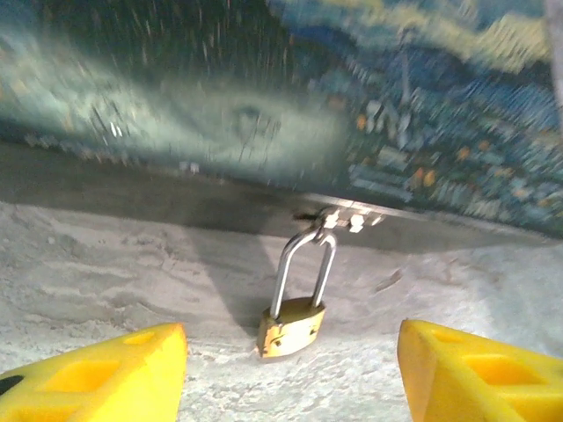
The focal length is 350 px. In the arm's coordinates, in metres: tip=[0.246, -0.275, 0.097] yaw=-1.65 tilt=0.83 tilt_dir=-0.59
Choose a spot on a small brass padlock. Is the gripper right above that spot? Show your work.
Small brass padlock: at (291, 326)
Going straight down, the gripper lands at: (210, 323)
Error right in the picture ≈ 0.029 m
Error up in the picture ≈ -0.001 m
Picture right, in the arm's axes = (cos(yaw), sin(yaw)) = (cos(-1.65), sin(-1.65)) = (-0.079, -0.997)
Picture up, in the arm's axes = (-sin(yaw), cos(yaw)) = (0.997, -0.079)
Move = error right × picture right + error up × picture up = 0.029 × (-0.079, -0.997) + (-0.001) × (0.997, -0.079) = (-0.003, -0.029) m
New position = tip + move = (0.246, -0.275) + (-0.003, -0.029) = (0.243, -0.304) m
Distance to move = √((-0.003)² + (-0.029)²) = 0.029 m
Lined up (within 0.02 m)? 0.029 ≥ 0.02, so no
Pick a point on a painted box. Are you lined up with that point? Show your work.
Painted box: at (264, 98)
Going straight down, the gripper lands at: (210, 323)
Error right in the picture ≈ -0.013 m, ignoring height (the point only appears right of the landing spot because of the viewpoint)
Error up in the picture ≈ 0.065 m
Picture right, in the arm's axes = (cos(yaw), sin(yaw)) = (cos(-1.65), sin(-1.65)) = (-0.079, -0.997)
Picture up, in the arm's axes = (-sin(yaw), cos(yaw)) = (0.997, -0.079)
Move = error right × picture right + error up × picture up = -0.013 × (-0.079, -0.997) + 0.065 × (0.997, -0.079) = (0.066, 0.008) m
New position = tip + move = (0.246, -0.275) + (0.066, 0.008) = (0.312, -0.267) m
Distance to move = √(0.066² + 0.008²) = 0.066 m
Lined up (within 0.02 m)? 0.066 ≥ 0.02, so no
